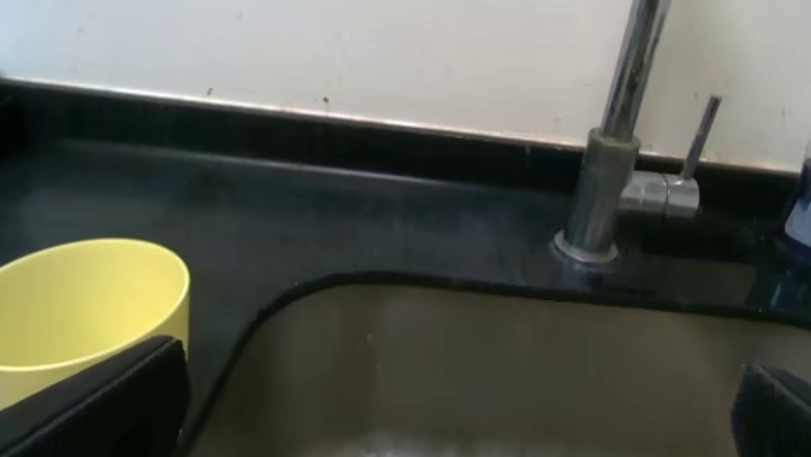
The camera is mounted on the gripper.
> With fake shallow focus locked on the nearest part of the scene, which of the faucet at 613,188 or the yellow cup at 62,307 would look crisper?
the yellow cup
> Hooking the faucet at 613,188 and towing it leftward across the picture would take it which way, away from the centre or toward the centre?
toward the centre
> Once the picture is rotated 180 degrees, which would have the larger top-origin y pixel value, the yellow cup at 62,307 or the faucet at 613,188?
the faucet
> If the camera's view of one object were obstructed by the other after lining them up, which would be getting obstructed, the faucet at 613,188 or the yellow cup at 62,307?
the faucet
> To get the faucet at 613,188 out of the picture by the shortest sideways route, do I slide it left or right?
right
